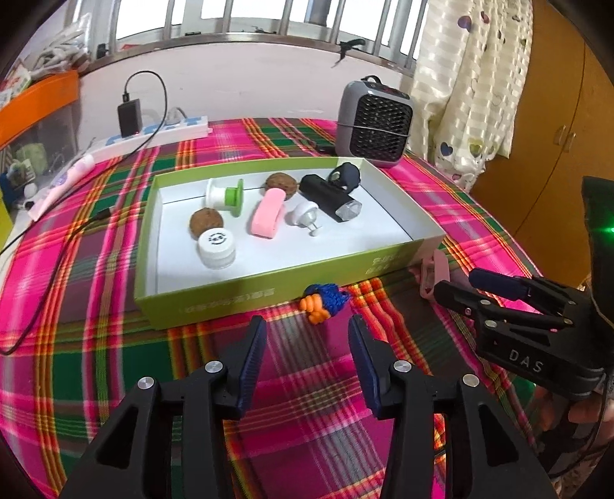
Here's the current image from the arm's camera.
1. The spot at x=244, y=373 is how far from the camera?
3 inches
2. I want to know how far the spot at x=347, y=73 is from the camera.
19 inches
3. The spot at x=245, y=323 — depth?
6 inches
